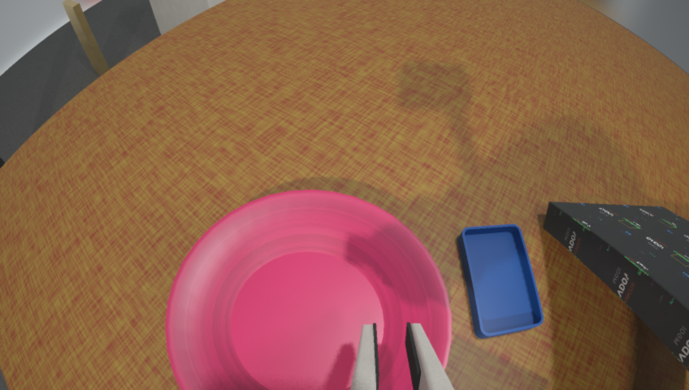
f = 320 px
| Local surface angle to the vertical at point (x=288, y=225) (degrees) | 60 |
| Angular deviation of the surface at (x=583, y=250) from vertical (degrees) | 0 |
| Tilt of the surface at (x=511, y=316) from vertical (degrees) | 90 |
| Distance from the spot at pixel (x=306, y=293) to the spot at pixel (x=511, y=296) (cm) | 13.0 |
